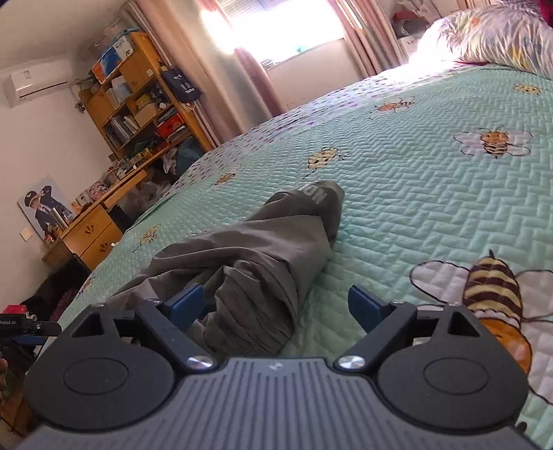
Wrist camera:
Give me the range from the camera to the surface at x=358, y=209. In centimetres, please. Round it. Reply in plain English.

From the viewpoint of this photo, the surface at x=358, y=209 is 33 cm away.

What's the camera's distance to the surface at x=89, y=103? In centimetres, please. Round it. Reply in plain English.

The surface at x=89, y=103 appears at a camera distance of 198 cm.

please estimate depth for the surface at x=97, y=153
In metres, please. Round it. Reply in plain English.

The surface at x=97, y=153 has a depth from the camera of 2.08 m.

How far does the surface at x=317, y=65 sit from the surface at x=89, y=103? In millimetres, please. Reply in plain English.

The Euclidean distance from the surface at x=89, y=103 to the surface at x=317, y=65 measures 2401 mm.

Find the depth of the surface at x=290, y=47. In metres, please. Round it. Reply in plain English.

The estimated depth of the surface at x=290, y=47 from the camera is 2.19 m.

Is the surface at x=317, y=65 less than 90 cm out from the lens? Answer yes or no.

No

